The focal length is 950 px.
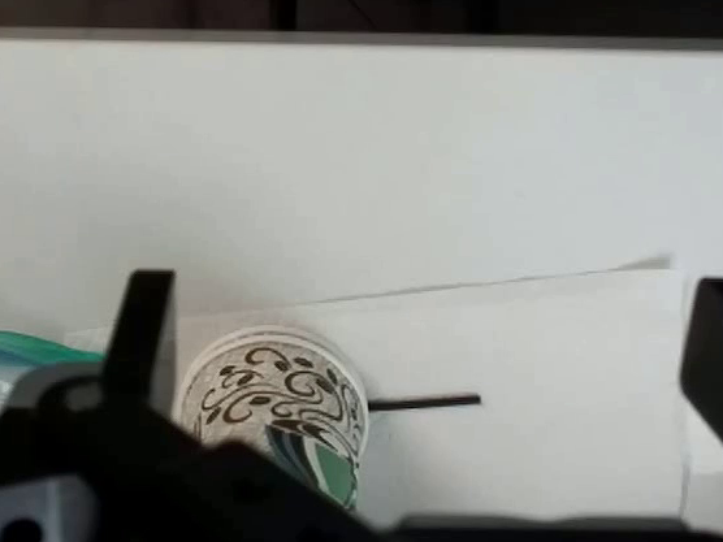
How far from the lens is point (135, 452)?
102 mm

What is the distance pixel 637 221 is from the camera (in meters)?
0.43

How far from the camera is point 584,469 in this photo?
18.97 inches

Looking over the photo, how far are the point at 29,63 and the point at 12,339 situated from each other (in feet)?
0.40

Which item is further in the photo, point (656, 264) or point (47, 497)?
point (656, 264)

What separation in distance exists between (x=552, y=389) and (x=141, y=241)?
203 mm

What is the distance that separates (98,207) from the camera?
1.335 feet

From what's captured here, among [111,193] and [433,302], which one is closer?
[111,193]

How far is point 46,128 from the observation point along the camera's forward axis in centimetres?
39.1

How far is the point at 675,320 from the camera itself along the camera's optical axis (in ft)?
1.49

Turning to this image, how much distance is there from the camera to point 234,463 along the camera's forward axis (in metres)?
0.10

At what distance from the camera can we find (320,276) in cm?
43.0

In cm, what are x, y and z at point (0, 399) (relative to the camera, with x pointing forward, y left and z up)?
(43.2, 16.8, -6.0)

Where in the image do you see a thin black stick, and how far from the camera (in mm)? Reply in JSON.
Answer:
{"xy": [424, 403], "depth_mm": 459}

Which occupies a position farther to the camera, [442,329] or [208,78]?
[442,329]

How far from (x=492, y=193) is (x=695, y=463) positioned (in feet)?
0.57

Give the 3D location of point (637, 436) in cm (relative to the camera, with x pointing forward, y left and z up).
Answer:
(47.7, -12.9, -7.8)

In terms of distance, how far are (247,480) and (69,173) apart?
33.3 cm
